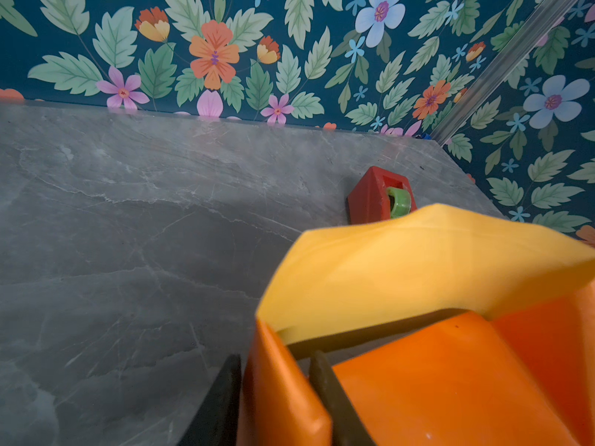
> Please report the distance between the fingertips and the green tape roll.
A. 101 mm
B. 62 mm
C. 261 mm
D. 162 mm
C
